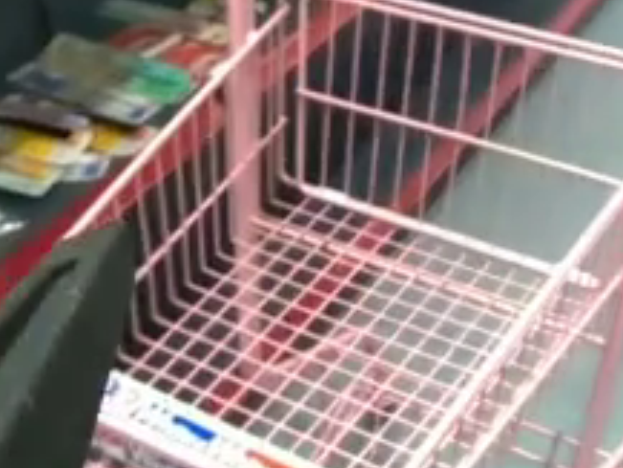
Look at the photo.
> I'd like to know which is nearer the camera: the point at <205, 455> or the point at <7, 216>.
the point at <205, 455>
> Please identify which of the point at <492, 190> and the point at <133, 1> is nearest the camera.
the point at <133, 1>
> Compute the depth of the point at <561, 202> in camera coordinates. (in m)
about 1.72 metres
